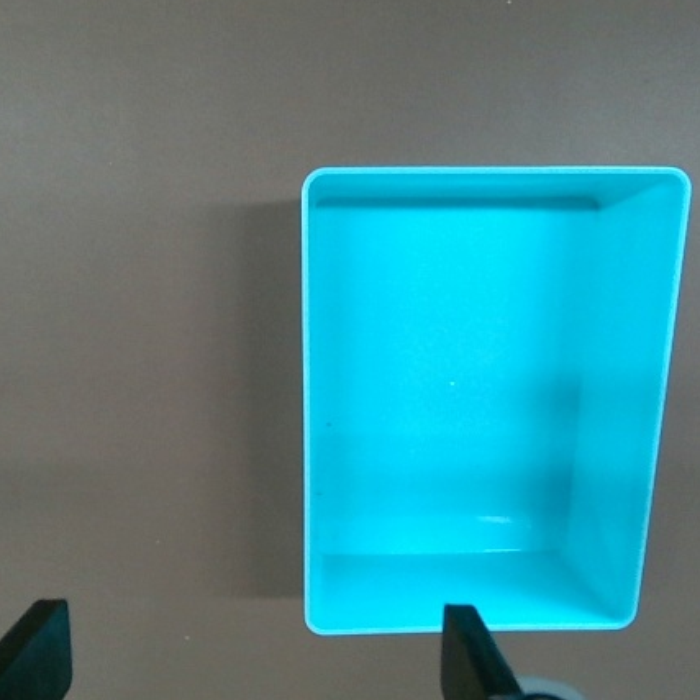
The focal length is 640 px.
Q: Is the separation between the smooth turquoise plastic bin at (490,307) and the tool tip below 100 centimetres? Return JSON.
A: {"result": true}
